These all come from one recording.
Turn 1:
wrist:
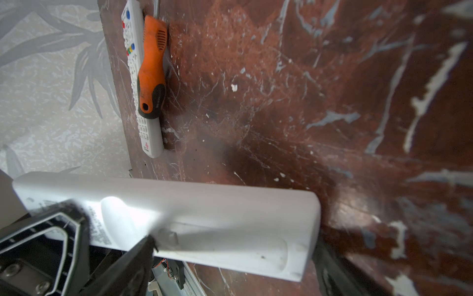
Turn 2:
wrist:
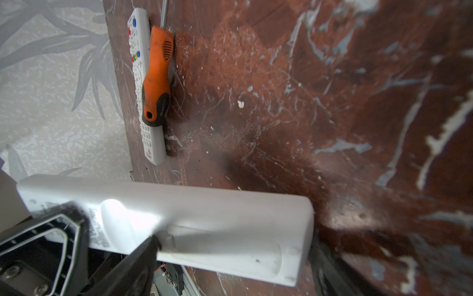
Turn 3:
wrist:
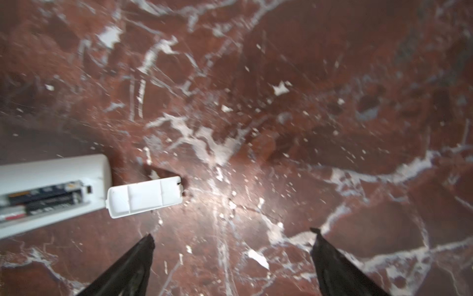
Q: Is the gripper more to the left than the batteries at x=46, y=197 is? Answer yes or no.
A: no
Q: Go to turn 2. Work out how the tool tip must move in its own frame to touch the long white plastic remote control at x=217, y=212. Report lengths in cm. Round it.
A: left 1 cm, up 2 cm, forward 0 cm
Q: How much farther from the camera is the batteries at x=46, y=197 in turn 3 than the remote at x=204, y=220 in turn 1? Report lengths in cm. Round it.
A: 4 cm
